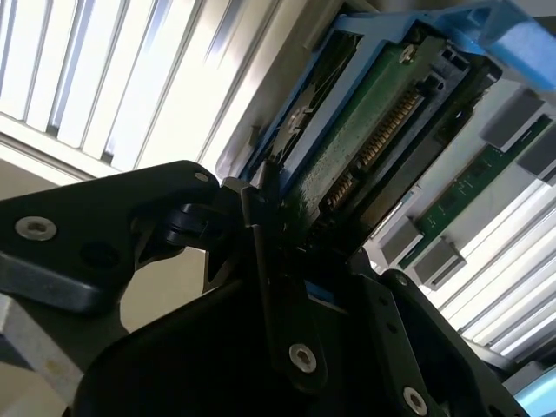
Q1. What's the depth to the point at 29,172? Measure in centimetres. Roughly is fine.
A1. 28cm

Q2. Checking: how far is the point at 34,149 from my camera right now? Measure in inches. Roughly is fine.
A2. 11in

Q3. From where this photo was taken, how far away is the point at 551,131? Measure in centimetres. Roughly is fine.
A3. 22cm

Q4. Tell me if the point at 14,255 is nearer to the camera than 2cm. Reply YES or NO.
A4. NO

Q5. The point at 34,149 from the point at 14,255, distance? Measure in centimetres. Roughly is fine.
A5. 26cm

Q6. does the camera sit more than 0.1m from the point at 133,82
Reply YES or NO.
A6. YES

